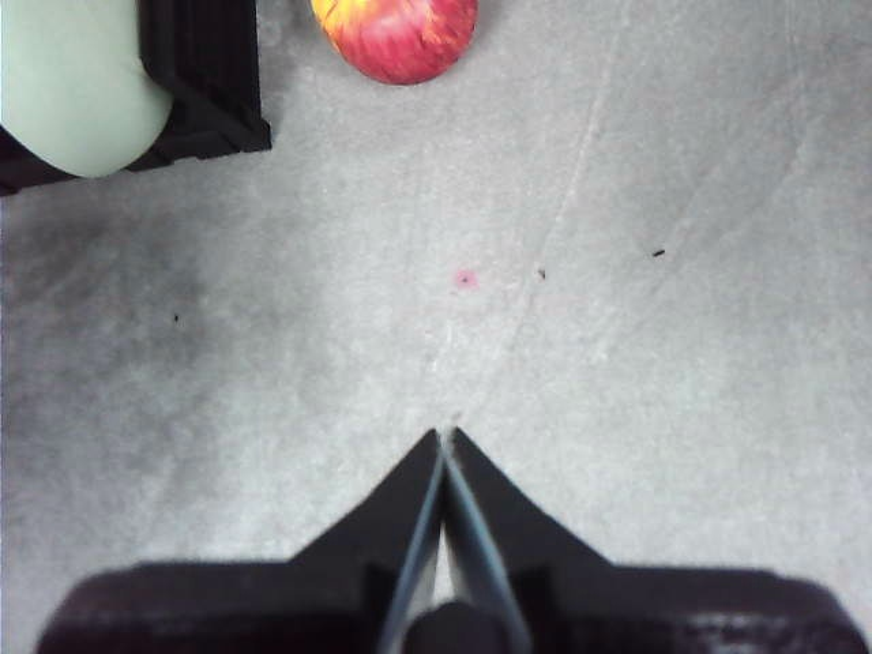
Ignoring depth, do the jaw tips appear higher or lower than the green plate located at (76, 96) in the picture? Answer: lower
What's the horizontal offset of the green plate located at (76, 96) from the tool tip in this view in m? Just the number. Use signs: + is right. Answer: -0.131
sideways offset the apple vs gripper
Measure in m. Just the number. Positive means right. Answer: -0.020
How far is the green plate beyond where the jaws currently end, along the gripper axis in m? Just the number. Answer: 0.119
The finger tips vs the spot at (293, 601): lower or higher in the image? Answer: higher
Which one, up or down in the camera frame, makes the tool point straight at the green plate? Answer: up
